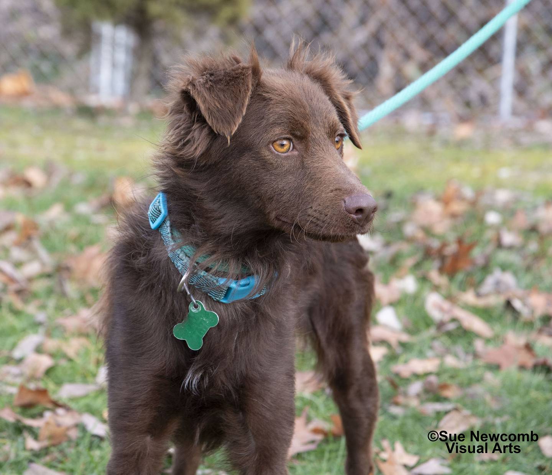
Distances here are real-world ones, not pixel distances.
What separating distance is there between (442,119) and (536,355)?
277 inches

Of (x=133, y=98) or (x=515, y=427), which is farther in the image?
(x=133, y=98)

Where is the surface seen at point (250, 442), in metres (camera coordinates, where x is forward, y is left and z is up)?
(2.36, 0.09, -0.71)

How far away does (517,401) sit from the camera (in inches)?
141

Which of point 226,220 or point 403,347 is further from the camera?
point 403,347

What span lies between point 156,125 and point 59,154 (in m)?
2.04

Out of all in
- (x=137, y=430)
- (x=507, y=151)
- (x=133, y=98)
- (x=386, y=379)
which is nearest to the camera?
(x=137, y=430)

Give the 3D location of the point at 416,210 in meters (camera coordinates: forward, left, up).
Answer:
(5.60, -1.15, 0.22)

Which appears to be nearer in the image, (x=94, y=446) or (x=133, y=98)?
(x=94, y=446)

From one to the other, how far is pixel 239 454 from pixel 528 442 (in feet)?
5.40

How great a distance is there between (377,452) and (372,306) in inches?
28.0

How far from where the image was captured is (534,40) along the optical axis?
1055cm

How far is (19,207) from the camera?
5.48 meters

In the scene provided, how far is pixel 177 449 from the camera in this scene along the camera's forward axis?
9.15 ft

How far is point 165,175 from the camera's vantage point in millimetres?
2521

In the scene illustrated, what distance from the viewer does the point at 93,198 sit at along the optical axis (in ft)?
19.1

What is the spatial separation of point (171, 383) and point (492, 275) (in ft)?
10.3

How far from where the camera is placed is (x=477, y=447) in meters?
3.27

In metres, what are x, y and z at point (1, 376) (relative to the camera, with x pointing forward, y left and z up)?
(3.61, 1.45, -0.73)

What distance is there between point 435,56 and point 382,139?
266cm

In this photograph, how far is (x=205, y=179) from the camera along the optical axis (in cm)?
242

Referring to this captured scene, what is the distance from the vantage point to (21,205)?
18.1 ft

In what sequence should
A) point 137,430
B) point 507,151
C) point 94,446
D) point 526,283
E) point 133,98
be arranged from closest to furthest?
point 137,430 < point 94,446 < point 526,283 < point 507,151 < point 133,98
